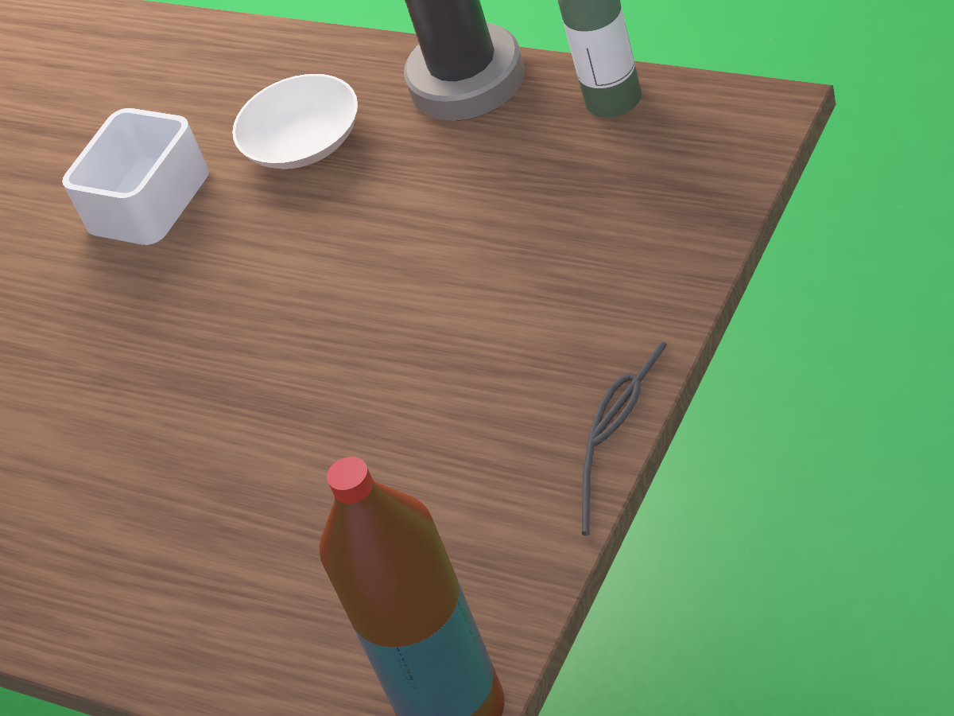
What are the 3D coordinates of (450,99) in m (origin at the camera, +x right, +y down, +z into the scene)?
(-0.028, -0.269, 2.176)

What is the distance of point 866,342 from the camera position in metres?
2.702

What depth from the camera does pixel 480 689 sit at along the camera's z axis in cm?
164.9

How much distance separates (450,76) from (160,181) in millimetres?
321

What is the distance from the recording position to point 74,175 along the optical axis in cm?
218.8

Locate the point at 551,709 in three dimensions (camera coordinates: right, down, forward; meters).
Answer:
(0.087, 0.411, 2.444)

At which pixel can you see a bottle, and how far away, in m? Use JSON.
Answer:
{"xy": [405, 599], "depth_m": 1.531}

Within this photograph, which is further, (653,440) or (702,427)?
(702,427)

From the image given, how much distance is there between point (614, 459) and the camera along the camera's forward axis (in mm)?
1845

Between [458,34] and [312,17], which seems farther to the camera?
[312,17]

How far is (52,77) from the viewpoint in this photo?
2423 millimetres

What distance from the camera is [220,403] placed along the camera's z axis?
6.581ft

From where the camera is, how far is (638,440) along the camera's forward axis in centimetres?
185.3

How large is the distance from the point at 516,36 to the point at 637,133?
3.950 ft

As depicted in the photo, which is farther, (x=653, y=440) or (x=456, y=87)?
(x=456, y=87)

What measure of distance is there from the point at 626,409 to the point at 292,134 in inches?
22.68

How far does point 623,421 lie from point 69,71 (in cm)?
90.6

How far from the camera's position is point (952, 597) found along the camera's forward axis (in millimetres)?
2417
